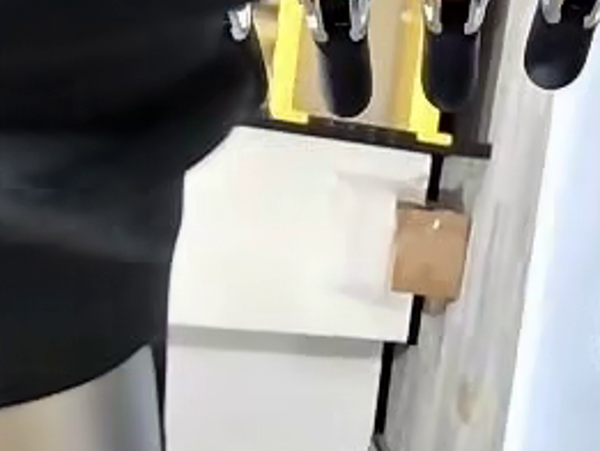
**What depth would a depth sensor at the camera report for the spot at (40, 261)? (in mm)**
~65 millimetres

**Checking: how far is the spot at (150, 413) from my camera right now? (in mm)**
~83 millimetres

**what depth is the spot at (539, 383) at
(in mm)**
~400 millimetres

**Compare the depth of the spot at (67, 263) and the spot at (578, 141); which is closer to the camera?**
The spot at (67, 263)

